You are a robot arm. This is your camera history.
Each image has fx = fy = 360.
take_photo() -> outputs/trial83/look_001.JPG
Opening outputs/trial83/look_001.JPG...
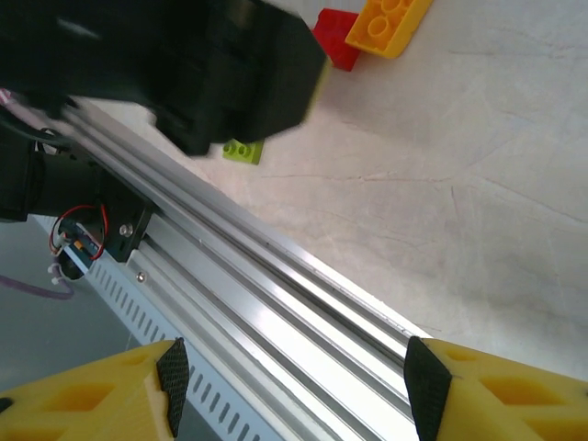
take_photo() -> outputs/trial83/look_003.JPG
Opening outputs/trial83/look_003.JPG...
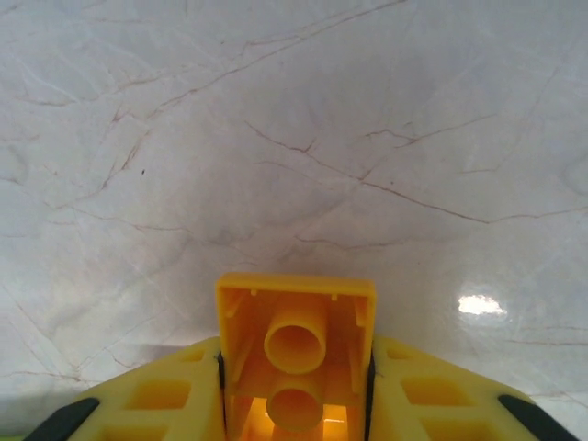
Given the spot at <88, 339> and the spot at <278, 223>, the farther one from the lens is the spot at <88, 339>.
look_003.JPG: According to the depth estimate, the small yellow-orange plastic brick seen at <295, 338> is 8.1 cm from the camera.
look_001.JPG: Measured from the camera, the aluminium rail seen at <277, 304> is 26.6 cm away.
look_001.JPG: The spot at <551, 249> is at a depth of 18.3 cm.
